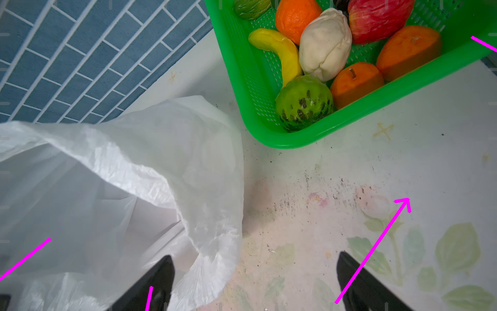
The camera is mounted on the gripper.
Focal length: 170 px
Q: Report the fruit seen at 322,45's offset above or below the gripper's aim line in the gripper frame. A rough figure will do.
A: 4 in up
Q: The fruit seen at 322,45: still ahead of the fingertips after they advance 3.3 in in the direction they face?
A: Yes
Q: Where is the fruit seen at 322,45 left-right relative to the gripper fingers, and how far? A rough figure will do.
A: 4 in to the right
